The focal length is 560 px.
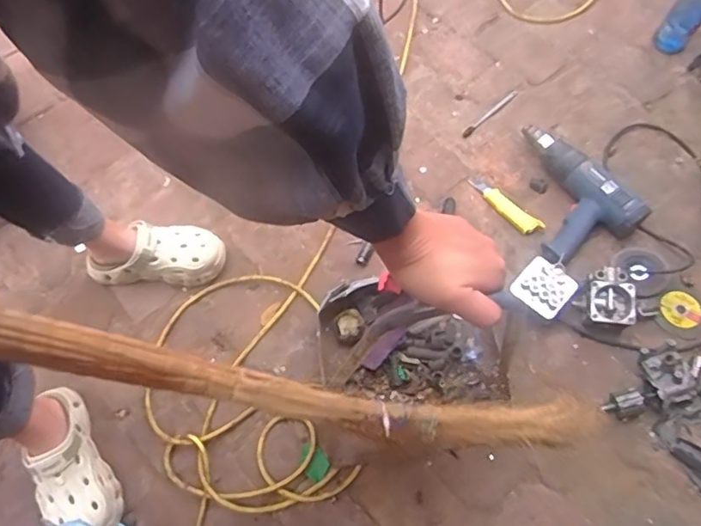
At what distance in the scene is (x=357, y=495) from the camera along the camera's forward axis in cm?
87.4

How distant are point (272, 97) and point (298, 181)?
0.063 meters

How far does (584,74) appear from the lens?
1.237 metres

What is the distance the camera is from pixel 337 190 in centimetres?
30.9

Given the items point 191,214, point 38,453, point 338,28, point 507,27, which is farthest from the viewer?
point 507,27

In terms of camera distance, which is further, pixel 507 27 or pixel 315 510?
pixel 507 27

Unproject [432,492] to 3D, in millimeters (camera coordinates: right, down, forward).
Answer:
(127, 358, 877)

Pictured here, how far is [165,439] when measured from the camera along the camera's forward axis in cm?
90.5

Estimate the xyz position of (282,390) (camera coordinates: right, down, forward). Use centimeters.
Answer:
(-6.4, 12.0, 52.0)

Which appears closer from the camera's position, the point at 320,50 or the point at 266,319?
the point at 320,50

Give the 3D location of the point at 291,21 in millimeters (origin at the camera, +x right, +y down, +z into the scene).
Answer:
(-26, -108, 248)

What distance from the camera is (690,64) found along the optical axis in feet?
4.065

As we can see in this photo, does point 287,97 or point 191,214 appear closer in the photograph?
point 287,97

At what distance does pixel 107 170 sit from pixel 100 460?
24.08 inches

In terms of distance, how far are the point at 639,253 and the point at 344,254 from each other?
53.6cm

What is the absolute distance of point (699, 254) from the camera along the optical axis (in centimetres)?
103.3

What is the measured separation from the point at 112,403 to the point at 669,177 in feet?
3.692

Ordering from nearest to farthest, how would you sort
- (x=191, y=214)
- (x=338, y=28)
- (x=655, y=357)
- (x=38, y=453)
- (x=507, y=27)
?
(x=338, y=28), (x=38, y=453), (x=655, y=357), (x=191, y=214), (x=507, y=27)

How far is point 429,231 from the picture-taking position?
1.415 ft

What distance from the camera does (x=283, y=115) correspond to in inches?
10.53

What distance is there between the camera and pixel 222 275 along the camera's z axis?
105.1 centimetres

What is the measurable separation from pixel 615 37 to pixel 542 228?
56.3 centimetres

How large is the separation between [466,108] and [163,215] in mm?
673
